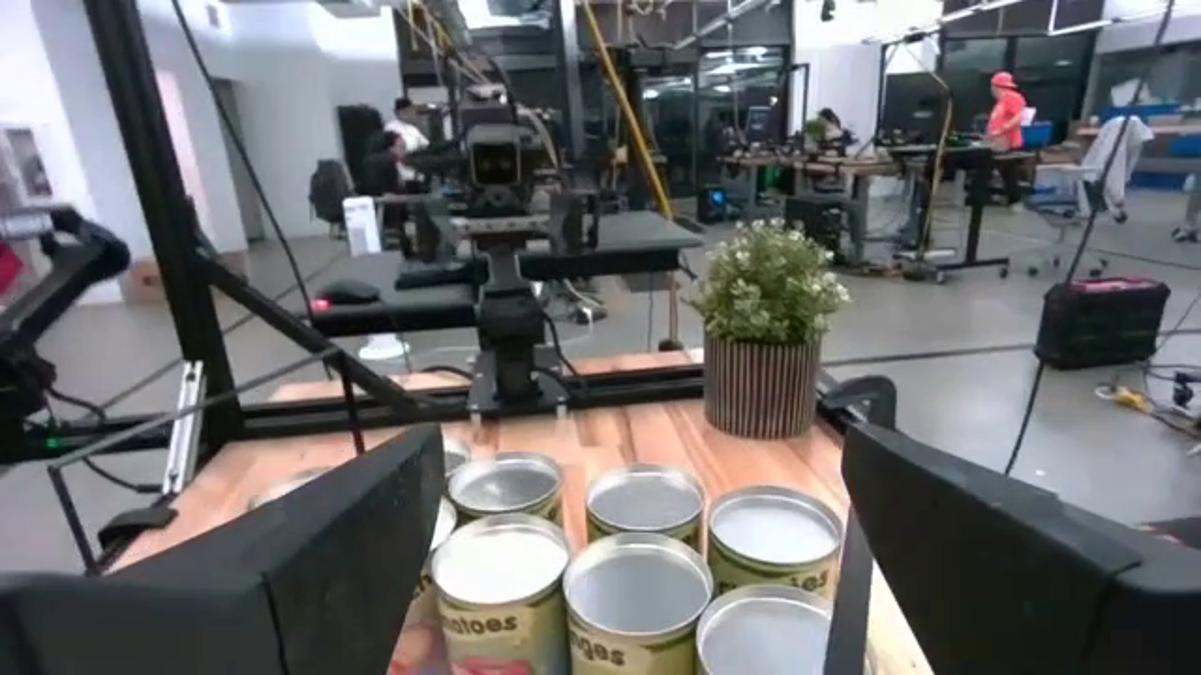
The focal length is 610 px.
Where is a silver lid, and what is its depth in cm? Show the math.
Pixel: (640, 578)
Edges: (563, 585), (712, 585)
Size in pixels = 712 − 563 = 149 px
Actual size ≈ 6.7 cm
Distance = focal length × actual size / size in pixels = 610 × 6.7 / 149 = 27.4 cm
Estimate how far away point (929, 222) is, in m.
4.285
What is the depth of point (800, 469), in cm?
61.7
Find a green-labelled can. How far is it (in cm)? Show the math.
Pixel: (644, 497)
Edges: (586, 499), (702, 509)
Size in pixels = √((702 − 586)² + (509 − 499)²) = 116 px
Actual size ≈ 6.4 cm
Distance = focal length × actual size / size in pixels = 610 × 6.4 / 116 = 33.7 cm
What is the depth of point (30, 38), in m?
3.756
